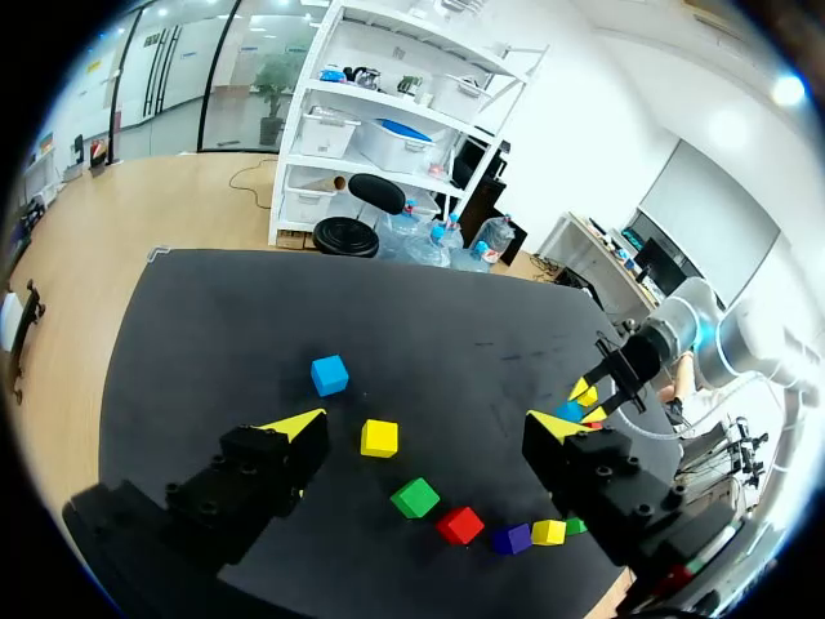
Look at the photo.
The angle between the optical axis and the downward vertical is 49 deg.
